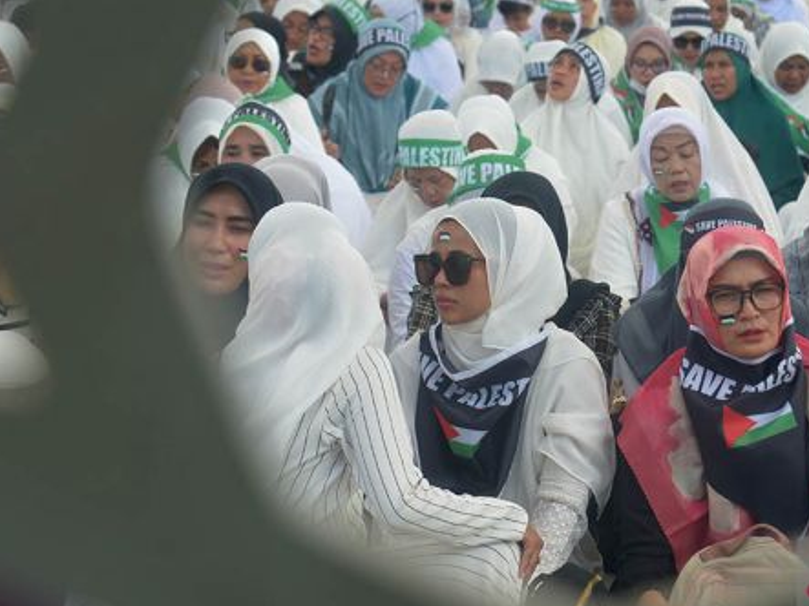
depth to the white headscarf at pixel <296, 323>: 414 cm
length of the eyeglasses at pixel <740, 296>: 14 cm
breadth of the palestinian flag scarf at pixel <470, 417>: 24 cm
